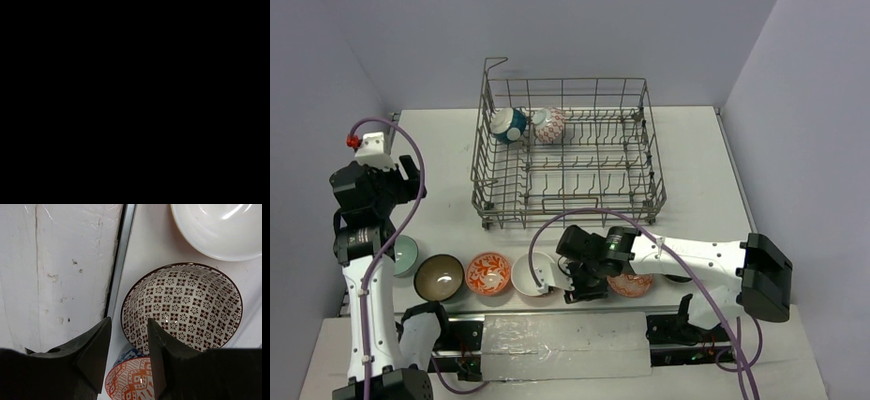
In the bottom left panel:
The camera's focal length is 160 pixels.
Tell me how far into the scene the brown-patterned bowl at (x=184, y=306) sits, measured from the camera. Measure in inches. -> 8.1
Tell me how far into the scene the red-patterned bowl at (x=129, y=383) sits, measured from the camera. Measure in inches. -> 10.3
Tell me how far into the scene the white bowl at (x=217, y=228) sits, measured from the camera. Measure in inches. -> 6.3
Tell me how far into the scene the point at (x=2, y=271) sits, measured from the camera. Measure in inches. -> 8.2
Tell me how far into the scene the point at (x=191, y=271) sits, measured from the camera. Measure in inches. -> 6.6
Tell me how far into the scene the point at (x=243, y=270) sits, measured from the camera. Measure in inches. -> 7.6
